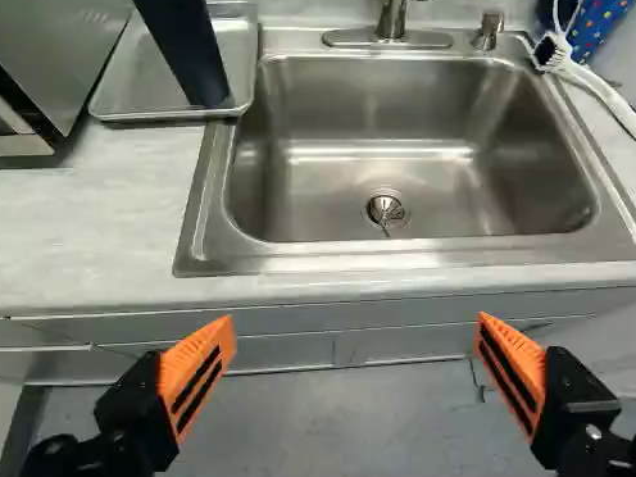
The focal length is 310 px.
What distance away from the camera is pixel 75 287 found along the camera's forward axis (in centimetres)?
38.1

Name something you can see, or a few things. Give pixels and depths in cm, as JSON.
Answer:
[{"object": "tray", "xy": [128, 91], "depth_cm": 54.5}, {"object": "sink", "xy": [409, 168], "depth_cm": 73.2}]

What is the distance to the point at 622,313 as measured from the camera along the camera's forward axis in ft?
1.647

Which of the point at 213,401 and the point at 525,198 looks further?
the point at 213,401

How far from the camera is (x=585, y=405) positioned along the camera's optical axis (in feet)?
0.308

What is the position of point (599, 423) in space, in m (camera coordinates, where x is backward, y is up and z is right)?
(-0.096, -0.067, 0.101)

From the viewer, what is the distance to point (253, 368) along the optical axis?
3.220 feet

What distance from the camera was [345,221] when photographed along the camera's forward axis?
2.170ft

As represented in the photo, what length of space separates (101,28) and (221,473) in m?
1.158

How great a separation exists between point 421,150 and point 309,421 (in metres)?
0.931

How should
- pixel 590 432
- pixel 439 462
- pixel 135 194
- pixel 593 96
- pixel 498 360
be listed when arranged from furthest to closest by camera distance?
pixel 439 462, pixel 593 96, pixel 135 194, pixel 498 360, pixel 590 432

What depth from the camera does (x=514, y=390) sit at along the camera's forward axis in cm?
12.6

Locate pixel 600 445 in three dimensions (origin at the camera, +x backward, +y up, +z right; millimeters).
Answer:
(-87, -68, 92)

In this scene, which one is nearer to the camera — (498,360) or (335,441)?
(498,360)

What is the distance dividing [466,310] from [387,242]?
185mm

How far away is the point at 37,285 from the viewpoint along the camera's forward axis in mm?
385

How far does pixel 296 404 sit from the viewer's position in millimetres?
1056

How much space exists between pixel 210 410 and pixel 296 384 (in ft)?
0.964
